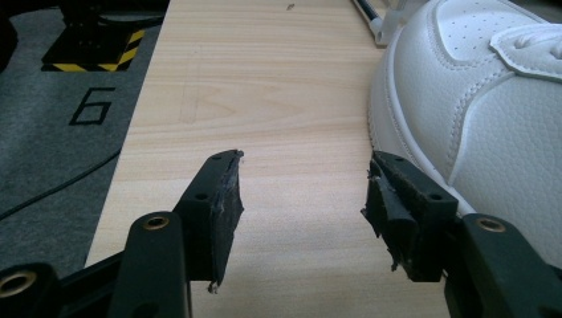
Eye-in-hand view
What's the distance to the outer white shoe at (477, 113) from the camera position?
10.8 cm
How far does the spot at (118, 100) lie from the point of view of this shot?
107.5 cm
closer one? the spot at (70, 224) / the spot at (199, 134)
the spot at (199, 134)
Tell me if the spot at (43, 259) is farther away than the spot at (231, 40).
yes
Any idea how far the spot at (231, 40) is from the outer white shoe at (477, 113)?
18.3 cm
